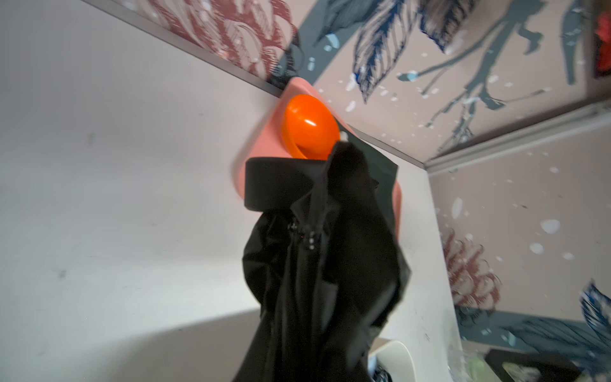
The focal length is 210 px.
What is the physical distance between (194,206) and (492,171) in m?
0.816

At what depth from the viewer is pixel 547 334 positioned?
519 mm

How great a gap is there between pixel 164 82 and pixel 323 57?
0.261 meters

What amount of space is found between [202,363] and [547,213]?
810 mm

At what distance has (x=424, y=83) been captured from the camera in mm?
464

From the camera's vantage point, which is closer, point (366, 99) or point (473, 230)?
point (366, 99)

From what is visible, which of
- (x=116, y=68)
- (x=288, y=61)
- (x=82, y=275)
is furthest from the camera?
(x=288, y=61)

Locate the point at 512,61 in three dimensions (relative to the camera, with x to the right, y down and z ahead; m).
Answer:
(0.417, -0.231, 0.423)

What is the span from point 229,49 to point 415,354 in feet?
2.161

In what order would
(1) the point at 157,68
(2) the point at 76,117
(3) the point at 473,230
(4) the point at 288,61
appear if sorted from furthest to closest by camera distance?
(3) the point at 473,230 → (4) the point at 288,61 → (1) the point at 157,68 → (2) the point at 76,117

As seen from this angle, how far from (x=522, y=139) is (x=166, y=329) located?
879 millimetres

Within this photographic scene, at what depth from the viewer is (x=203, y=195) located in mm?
266

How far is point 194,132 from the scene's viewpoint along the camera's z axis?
0.279 meters

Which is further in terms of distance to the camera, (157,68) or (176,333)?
(157,68)

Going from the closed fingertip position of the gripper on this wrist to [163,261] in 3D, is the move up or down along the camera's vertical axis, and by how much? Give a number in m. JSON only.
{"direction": "down", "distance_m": 0.023}

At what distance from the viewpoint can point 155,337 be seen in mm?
207

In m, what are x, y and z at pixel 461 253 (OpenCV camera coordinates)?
(0.509, 0.200, 0.679)

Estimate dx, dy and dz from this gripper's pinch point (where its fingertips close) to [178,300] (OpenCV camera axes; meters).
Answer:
(-0.129, 0.061, 0.130)

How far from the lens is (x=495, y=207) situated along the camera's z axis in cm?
63.2

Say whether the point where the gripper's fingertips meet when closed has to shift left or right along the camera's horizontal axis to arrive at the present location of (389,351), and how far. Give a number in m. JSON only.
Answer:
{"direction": "right", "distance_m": 0.137}

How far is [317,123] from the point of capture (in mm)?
366

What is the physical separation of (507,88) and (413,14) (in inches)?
13.42

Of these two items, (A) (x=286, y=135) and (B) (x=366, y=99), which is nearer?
(A) (x=286, y=135)

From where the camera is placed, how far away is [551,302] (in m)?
0.521

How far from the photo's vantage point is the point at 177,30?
12.51 inches

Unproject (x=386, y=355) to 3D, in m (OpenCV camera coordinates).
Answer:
(0.135, 0.252, 0.341)

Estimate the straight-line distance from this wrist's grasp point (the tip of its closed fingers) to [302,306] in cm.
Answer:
3.3
